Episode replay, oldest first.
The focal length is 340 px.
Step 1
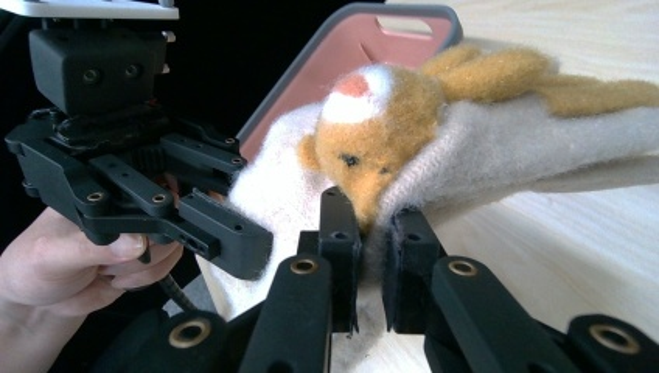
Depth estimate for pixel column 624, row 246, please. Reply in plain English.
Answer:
About 0.215 meters from the camera.
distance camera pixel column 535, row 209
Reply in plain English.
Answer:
Maybe 0.256 meters.
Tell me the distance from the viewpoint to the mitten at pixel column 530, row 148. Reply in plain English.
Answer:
It's about 0.096 meters away.
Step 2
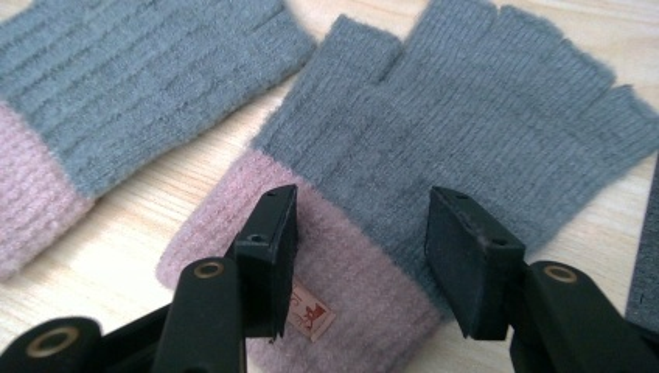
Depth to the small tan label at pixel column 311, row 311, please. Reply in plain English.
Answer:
Maybe 0.093 meters.
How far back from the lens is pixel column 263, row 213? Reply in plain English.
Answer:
0.078 meters, roughly.
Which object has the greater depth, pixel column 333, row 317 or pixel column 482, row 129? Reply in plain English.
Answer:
Pixel column 482, row 129 is more distant.
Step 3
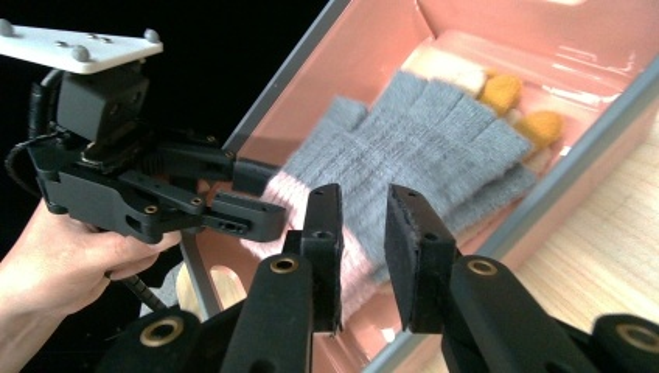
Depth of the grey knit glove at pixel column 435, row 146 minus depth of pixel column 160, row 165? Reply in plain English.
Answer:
Approximately -0.036 meters.
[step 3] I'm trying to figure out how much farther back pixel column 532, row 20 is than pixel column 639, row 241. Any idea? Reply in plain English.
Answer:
Pixel column 532, row 20 is 0.035 meters farther back.
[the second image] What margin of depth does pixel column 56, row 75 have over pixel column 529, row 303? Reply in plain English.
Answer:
Something like 0.068 meters.
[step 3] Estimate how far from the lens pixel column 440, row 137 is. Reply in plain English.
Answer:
The camera is 0.185 meters from pixel column 440, row 137.
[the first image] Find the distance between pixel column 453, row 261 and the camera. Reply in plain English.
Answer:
Around 0.069 meters.
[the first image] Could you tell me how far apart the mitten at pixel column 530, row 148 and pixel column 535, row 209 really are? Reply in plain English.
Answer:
0.191 meters
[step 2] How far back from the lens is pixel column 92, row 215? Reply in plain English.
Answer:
The depth is 0.128 meters.
